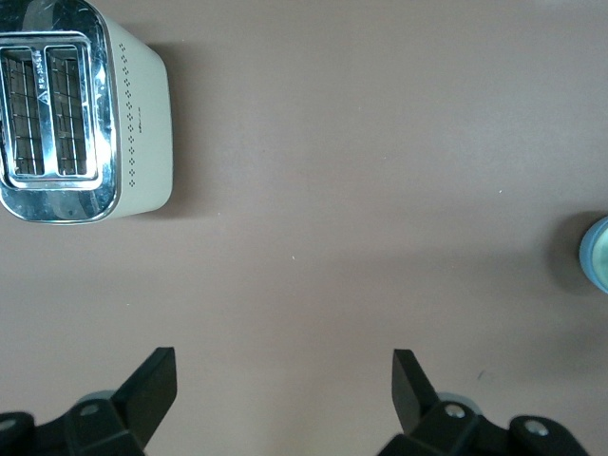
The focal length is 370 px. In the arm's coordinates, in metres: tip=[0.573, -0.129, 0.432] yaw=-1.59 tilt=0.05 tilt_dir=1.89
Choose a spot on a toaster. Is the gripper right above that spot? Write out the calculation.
Toaster: at (87, 154)
Spot straight below the gripper: (314, 241)
Error right in the image ≈ -0.253 m
Error up in the image ≈ 0.128 m
Image right, in the arm's axes = (cos(yaw), sin(yaw)) = (cos(-1.59), sin(-1.59)) = (-0.019, -1.000)
Image up, in the arm's axes = (-sin(yaw), cos(yaw)) = (1.000, -0.019)
Move = error right * image right + error up * image up = -0.253 * (-0.019, -1.000) + 0.128 * (1.000, -0.019) = (0.133, 0.251) m
Target = tip + move = (0.573, -0.129) + (0.133, 0.251) = (0.706, 0.122) m
Distance to move = sqrt(0.133^2 + 0.251^2) = 0.284 m
Lined up (within 0.02 m)? 0.284 >= 0.02, so no
